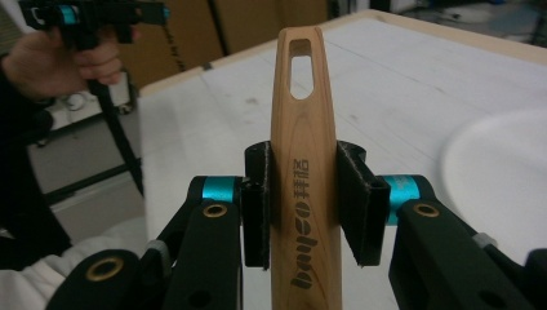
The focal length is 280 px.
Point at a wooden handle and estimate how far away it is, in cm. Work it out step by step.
Location: (306, 278)
Edges: (274, 169), (334, 168)
Apparent size = sqrt((334 - 274)^2 + (169 - 168)^2) = 60 px
Physical size: about 1.9 cm
Distance = focal length * physical size / apparent size = 280 * 1.9 / 60 = 8.9 cm
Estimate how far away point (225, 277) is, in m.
0.051
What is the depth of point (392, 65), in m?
0.428
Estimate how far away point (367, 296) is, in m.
0.188
